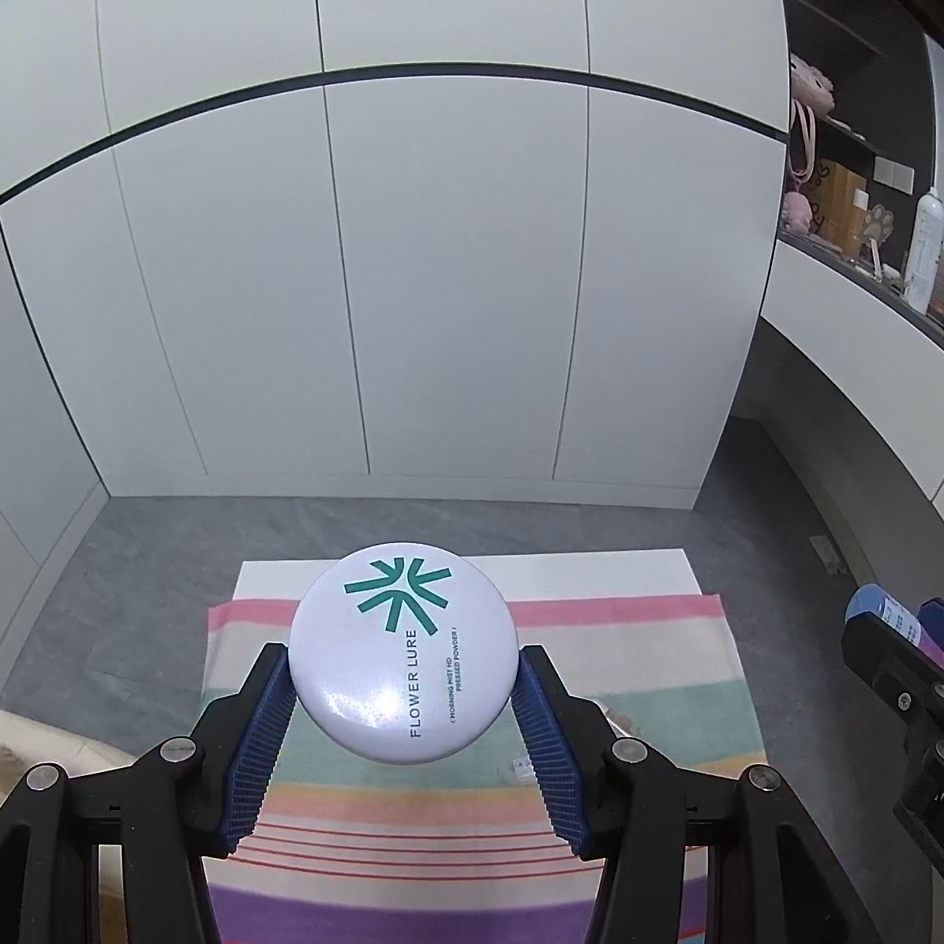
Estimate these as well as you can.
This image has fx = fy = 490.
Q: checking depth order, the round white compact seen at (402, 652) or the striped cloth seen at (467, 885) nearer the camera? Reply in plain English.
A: Between the round white compact seen at (402, 652) and the striped cloth seen at (467, 885), the lens is nearest to the round white compact.
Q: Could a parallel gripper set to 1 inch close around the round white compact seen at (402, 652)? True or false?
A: False
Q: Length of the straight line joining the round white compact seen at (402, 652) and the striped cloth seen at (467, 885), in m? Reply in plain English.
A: The distance separating the round white compact seen at (402, 652) and the striped cloth seen at (467, 885) is roughly 0.324 metres.
